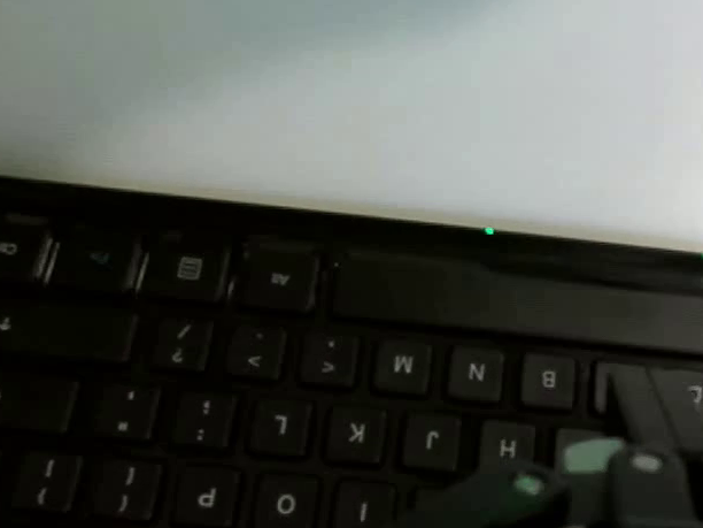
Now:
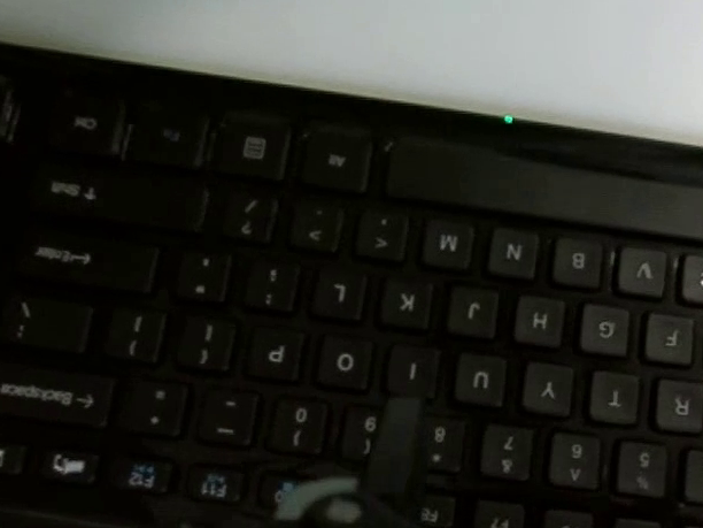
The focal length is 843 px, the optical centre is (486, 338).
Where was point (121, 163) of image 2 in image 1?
[41, 290]
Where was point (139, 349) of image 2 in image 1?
[50, 497]
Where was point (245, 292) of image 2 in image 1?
[174, 428]
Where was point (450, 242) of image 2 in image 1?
[406, 363]
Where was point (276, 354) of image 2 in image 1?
[206, 498]
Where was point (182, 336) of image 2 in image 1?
[99, 481]
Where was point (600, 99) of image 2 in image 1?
[568, 204]
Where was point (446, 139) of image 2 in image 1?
[400, 252]
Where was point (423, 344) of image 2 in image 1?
[375, 480]
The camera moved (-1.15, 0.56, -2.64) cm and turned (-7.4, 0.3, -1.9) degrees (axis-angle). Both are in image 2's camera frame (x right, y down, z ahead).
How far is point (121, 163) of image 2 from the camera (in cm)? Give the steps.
In image 1: (41, 290)
Lens distortion: small
Corrected for the turn = (41, 290) rotated by (7.4, -0.3, 1.9) degrees = (31, 164)
Disparity in x = 31 - 121 = -90 px
Pixels from centre = 31 - 486 = -455 px
Depth = (focal length * move right - pixels from centre * move ahead) / disparity = (843 * (-1.15) - (-455) * (-2.64)) / (-90) = (-969.45 - 1201.2) / (-90) = -2170.65 / (-90) = 24.1 cm
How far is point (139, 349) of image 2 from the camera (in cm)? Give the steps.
In image 1: (50, 497)
Lens distortion: small
Corrected for the turn = (50, 497) rotated by (7.4, -0.3, 1.9) degrees = (48, 372)
Disparity in x = 48 - 139 = -91 px
Pixels from centre = 48 - 486 = -438 px
Depth = (focal length * move right - pixels from centre * move ahead) / disparity = (843 * (-1.15) - (-438) * (-2.64)) / (-91) = (-969.45 - 1156.32) / (-91) = -2125.77 / (-91) = 23.4 cm
